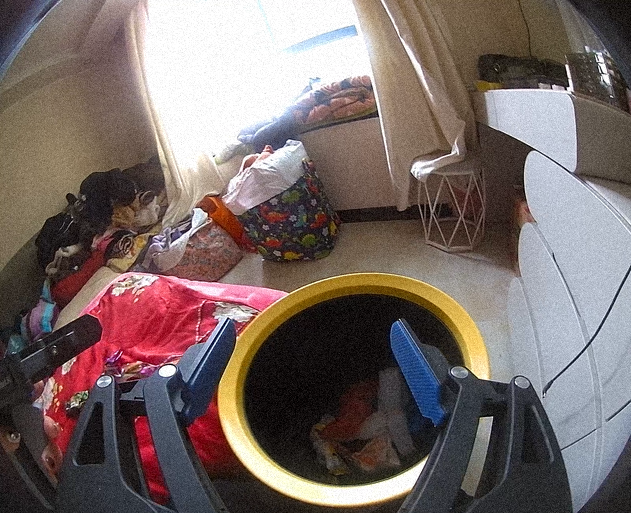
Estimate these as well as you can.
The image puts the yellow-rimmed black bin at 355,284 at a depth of 305 millimetres.
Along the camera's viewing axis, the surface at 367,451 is 278 millimetres out.
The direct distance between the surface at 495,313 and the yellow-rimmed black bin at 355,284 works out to 737 millimetres.
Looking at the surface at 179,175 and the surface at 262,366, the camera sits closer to the surface at 262,366.
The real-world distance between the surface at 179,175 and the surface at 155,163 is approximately 494 millimetres.
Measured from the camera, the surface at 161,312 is 392 millimetres away.
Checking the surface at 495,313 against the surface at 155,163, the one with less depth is the surface at 495,313.
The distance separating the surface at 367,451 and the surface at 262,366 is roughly 220 millimetres.
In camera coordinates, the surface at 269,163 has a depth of 1083 millimetres.
